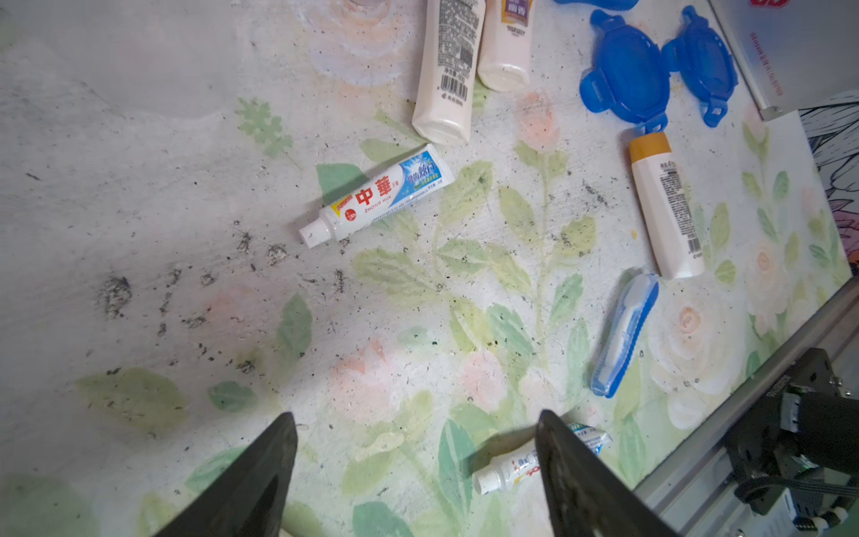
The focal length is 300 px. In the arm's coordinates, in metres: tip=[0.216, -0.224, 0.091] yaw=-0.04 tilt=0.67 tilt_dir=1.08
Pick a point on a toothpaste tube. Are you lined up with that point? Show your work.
Toothpaste tube: at (376, 200)
Where the gripper would land if lowered straight down: (373, 371)
Offset right in the picture ≈ -0.002 m
Offset up in the picture ≈ 0.091 m
Picture right, in the arm's axes = (cos(yaw), sin(yaw)) = (cos(-0.04), sin(-0.04)) = (0.999, -0.040)
Picture up, in the arm's axes = (-sin(yaw), cos(yaw)) = (0.040, 0.999)
Move = offset right × picture right + offset up × picture up = -0.002 × (0.999, -0.040) + 0.091 × (0.040, 0.999) = (0.002, 0.091) m
Goal = tip + move = (0.216, -0.224) + (0.002, 0.091) = (0.218, -0.133) m
Length of the move = √(0.002² + 0.091²) = 0.091 m
Lined up (within 0.02 m)? 0.091 ≥ 0.02, so no
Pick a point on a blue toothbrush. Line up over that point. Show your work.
Blue toothbrush: at (625, 334)
Where the gripper would land if lowered straight down: (373, 371)
Offset right in the picture ≈ 0.193 m
Offset up in the picture ≈ 0.013 m
Picture right, in the arm's axes = (cos(yaw), sin(yaw)) = (cos(-0.04), sin(-0.04)) = (0.999, -0.040)
Picture up, in the arm's axes = (-sin(yaw), cos(yaw)) = (0.040, 0.999)
Move = offset right × picture right + offset up × picture up = 0.193 × (0.999, -0.040) + 0.013 × (0.040, 0.999) = (0.193, 0.005) m
Goal = tip + move = (0.216, -0.224) + (0.193, 0.005) = (0.409, -0.219) m
Length of the move = √(0.193² + 0.005²) = 0.193 m
Already lined up (within 0.02 m)? 0.193 ≥ 0.02, so no
